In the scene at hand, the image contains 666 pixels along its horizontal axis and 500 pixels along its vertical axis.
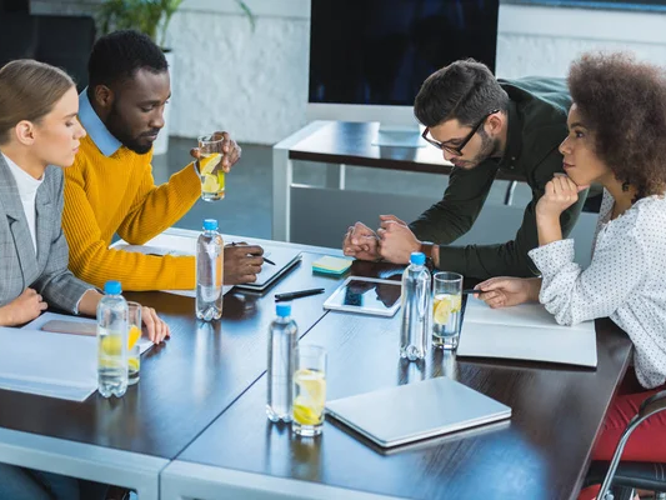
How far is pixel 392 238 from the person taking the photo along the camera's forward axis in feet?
8.32

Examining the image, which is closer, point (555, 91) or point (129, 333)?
point (129, 333)

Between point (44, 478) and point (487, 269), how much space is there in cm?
110

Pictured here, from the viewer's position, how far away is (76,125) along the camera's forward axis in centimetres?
208

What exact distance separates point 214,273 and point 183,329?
0.13m

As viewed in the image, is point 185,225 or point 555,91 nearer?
point 555,91

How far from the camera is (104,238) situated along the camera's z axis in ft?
8.48

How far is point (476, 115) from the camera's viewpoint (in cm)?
253

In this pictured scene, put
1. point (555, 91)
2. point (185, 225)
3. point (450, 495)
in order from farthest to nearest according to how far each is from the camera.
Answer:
point (185, 225), point (555, 91), point (450, 495)

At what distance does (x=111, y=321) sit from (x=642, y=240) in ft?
3.28

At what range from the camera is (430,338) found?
2002 mm

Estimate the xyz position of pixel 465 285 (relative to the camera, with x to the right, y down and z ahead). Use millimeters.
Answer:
(296, 80, 2419)

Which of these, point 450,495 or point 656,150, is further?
point 656,150

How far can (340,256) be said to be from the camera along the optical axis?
256cm

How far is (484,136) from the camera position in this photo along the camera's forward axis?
257 cm

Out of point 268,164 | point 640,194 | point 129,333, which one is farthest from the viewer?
point 268,164

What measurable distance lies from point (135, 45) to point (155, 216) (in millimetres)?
441

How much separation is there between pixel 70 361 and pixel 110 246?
0.69 metres

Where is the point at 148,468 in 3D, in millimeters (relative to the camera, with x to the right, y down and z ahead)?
(-260, 306, 1513)

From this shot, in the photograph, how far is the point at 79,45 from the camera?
6.06 meters

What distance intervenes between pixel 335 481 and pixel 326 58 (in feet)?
8.14

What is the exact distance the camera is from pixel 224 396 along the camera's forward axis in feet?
5.75

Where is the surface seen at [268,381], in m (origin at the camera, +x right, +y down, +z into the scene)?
(-0.10, 0.20, 1.66)
